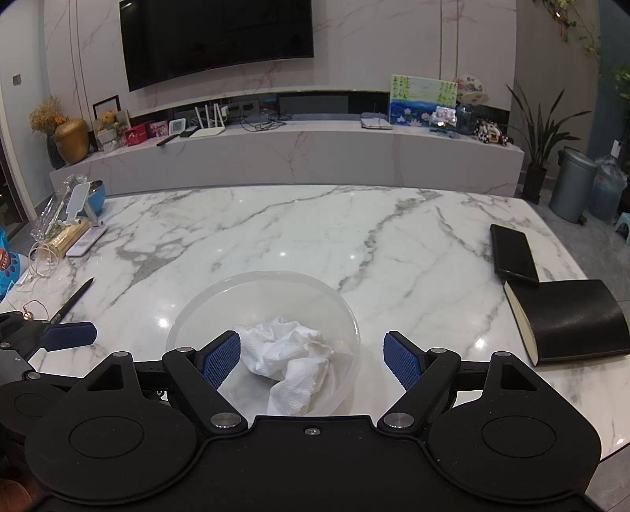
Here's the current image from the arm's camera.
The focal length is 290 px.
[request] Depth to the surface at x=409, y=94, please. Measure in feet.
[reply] The depth is 4.4 ft.
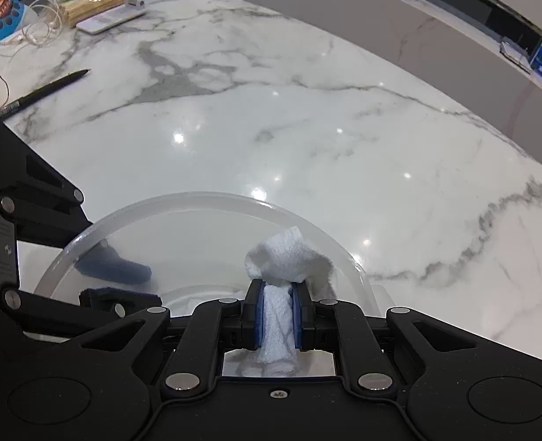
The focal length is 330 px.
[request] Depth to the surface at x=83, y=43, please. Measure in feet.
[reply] The depth is 1.2 ft.
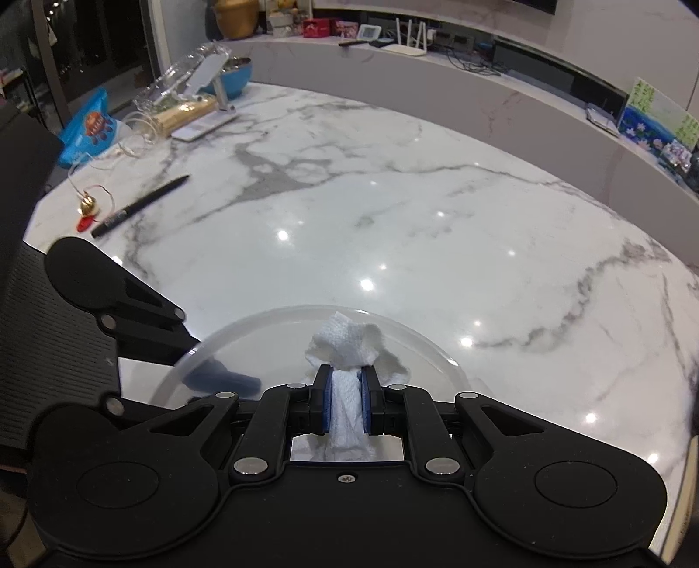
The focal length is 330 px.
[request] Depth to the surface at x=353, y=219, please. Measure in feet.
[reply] The depth is 1.0 ft.
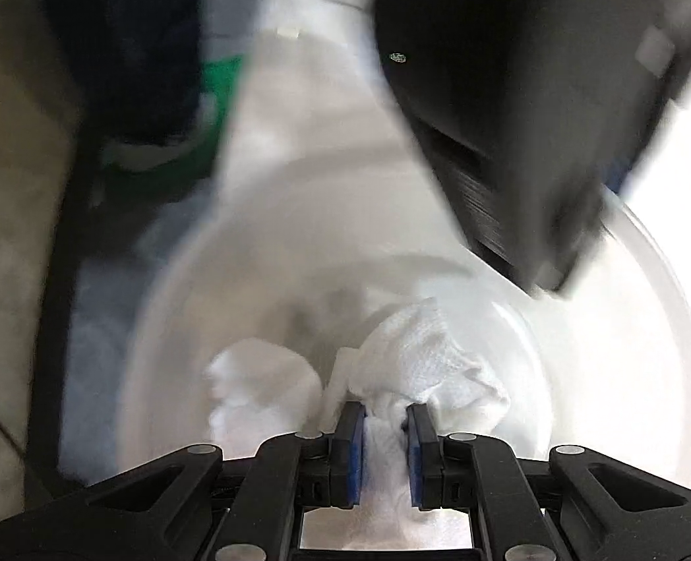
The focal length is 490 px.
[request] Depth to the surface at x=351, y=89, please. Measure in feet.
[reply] The depth is 0.6 ft.
